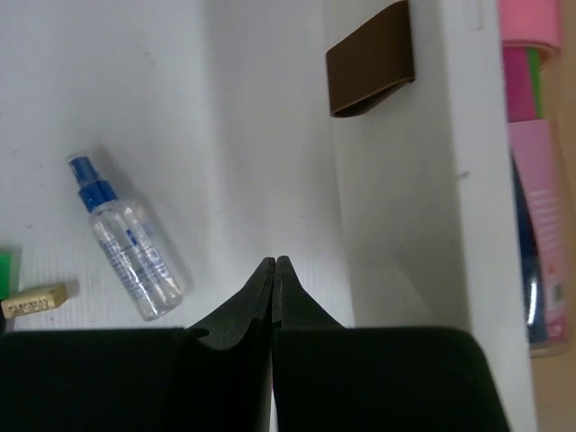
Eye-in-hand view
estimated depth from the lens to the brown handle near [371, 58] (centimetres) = 9.6
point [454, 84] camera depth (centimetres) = 7.1
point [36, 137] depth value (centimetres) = 26.2
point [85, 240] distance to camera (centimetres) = 27.0
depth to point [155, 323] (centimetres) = 28.0
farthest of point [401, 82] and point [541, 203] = point [541, 203]
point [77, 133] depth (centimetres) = 26.8
